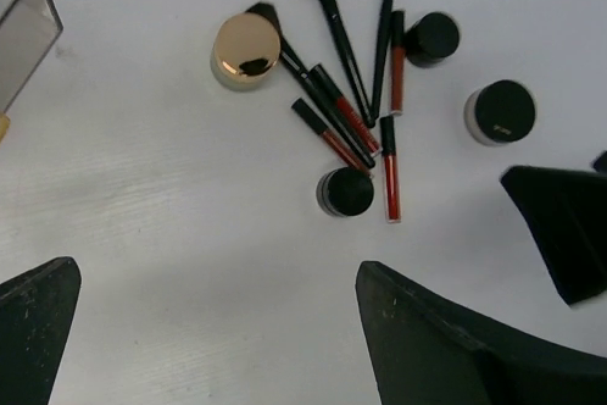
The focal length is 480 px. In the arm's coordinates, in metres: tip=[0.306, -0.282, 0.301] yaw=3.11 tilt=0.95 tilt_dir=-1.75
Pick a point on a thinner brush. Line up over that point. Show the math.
Thinner brush: at (266, 10)
Where the gripper would land: (166, 248)
Error right in the image ≈ 0.088 m
Error up in the image ≈ 0.224 m
Image right, in the arm's axes = (cos(yaw), sin(yaw)) = (cos(3.11), sin(3.11)) = (-1.000, 0.032)
Image up, in the arm's axes = (-sin(yaw), cos(yaw)) = (-0.032, -1.000)
Move = error right * image right + error up * image up = 0.088 * (-1.000, 0.032) + 0.224 * (-0.032, -1.000) = (-0.095, -0.221) m
Target = tip + move = (0.306, -0.282) + (-0.095, -0.221) = (0.211, -0.503) m
Length of the move = sqrt((-0.095)^2 + (-0.221)^2) = 0.241 m
Already lined up (within 0.02 m)? 0.241 >= 0.02, so no
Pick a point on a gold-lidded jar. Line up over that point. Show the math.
Gold-lidded jar: at (246, 48)
Where the gripper would land: (166, 248)
Error right in the image ≈ 0.062 m
Error up in the image ≈ 0.170 m
Image right, in the arm's axes = (cos(yaw), sin(yaw)) = (cos(3.11), sin(3.11)) = (-1.000, 0.032)
Image up, in the arm's axes = (-sin(yaw), cos(yaw)) = (-0.032, -1.000)
Move = error right * image right + error up * image up = 0.062 * (-1.000, 0.032) + 0.170 * (-0.032, -1.000) = (-0.067, -0.168) m
Target = tip + move = (0.306, -0.282) + (-0.067, -0.168) = (0.239, -0.450) m
Length of the move = sqrt((-0.067)^2 + (-0.168)^2) = 0.181 m
Already lined up (within 0.02 m)? 0.181 >= 0.02, so no
